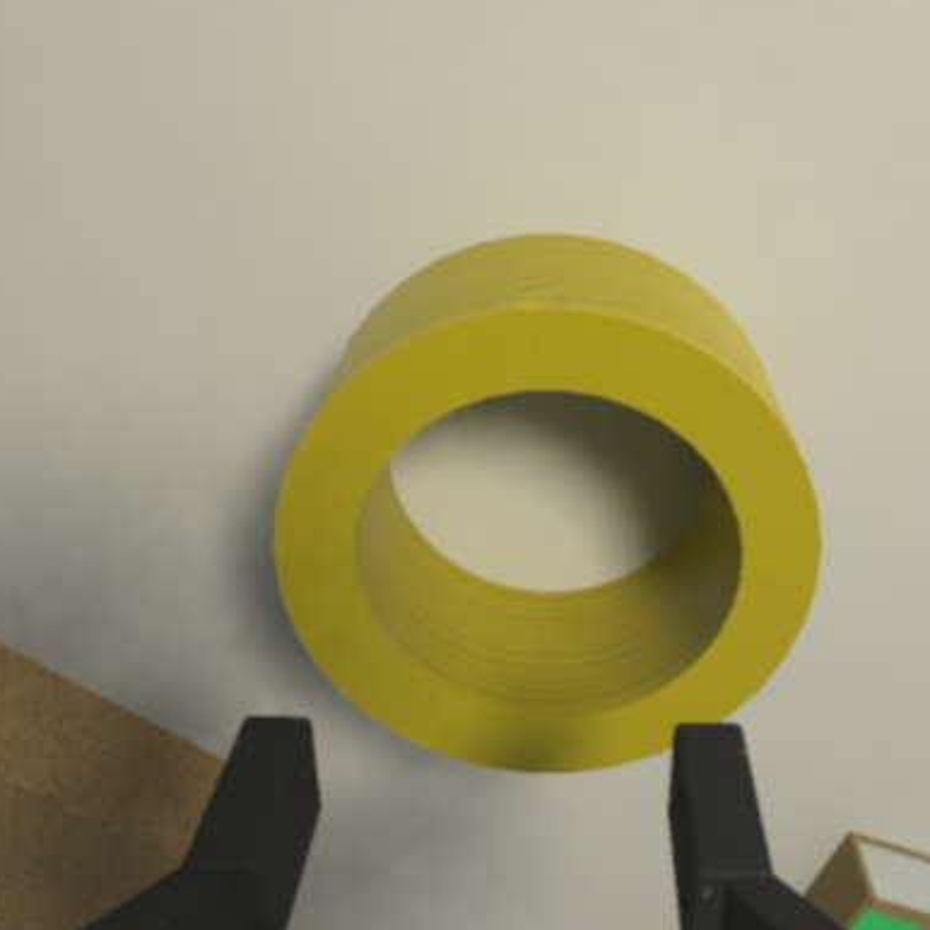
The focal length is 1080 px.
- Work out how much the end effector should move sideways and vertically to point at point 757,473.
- Right by 4.6 cm and up by 2.1 cm.
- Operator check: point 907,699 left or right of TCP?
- Right.
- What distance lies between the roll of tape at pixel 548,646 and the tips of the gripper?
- 9.1 cm.
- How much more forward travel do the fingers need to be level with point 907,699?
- 10.8 cm.
